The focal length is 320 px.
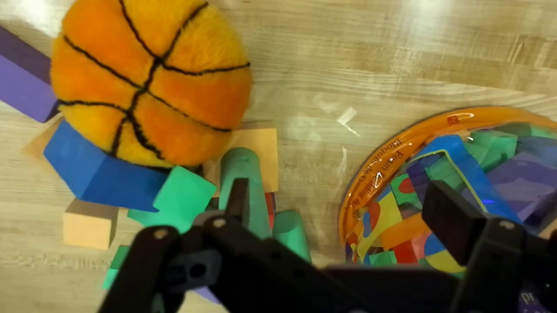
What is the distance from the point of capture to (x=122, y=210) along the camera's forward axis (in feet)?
1.216

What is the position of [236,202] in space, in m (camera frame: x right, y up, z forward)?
(-0.017, -0.019, 0.129)

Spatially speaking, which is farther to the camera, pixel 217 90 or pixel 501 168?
pixel 501 168

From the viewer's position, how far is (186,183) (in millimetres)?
256

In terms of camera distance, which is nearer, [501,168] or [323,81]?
[501,168]

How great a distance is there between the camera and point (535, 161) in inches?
10.40

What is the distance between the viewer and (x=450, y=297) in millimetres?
84

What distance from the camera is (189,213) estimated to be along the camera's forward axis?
10.24 inches

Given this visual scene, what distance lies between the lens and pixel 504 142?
0.284 m

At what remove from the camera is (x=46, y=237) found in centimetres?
38.3

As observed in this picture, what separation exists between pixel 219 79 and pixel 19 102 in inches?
7.45

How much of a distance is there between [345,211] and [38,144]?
13.33 inches

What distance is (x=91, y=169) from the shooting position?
23.1 cm

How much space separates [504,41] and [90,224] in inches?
16.60

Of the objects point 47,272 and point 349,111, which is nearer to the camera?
point 349,111

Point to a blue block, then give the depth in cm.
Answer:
(104,174), 23.2 cm

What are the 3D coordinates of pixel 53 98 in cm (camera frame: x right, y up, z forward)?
(-19.2, 5.0, 27.2)

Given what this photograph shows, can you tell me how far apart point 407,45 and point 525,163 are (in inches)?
5.68
